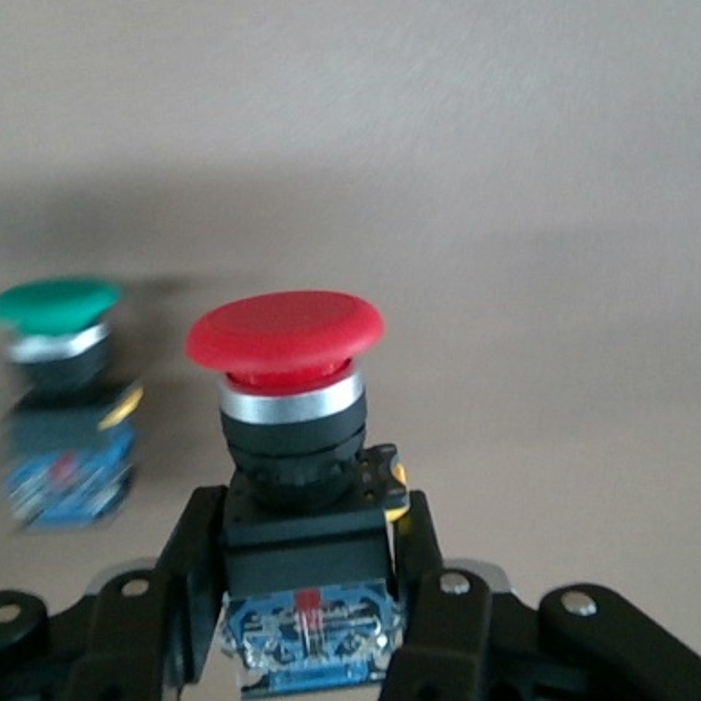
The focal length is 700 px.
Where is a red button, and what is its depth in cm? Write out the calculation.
Position in the image: (288, 343)
Endpoints: (187, 349), (378, 337)
Span in the image = sqrt((378 - 187)^2 + (349 - 337)^2) = 191 px
Physical span: about 3.8 cm
Distance = focal length * physical span / span in the image = 700 * 3.8 / 191 = 13.9 cm
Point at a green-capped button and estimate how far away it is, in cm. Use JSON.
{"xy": [51, 307], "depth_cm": 22.4}
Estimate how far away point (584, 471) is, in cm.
27.4
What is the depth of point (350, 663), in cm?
14.1
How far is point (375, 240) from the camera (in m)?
0.251
